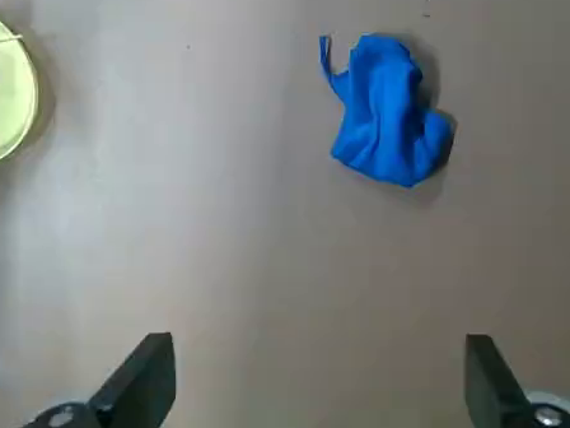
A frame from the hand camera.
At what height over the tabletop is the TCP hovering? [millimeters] 404mm
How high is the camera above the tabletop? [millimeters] 546mm
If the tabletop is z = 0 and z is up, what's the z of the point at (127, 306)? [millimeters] 0mm
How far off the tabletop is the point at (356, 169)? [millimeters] 23mm
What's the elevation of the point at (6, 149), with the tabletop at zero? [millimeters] 17mm
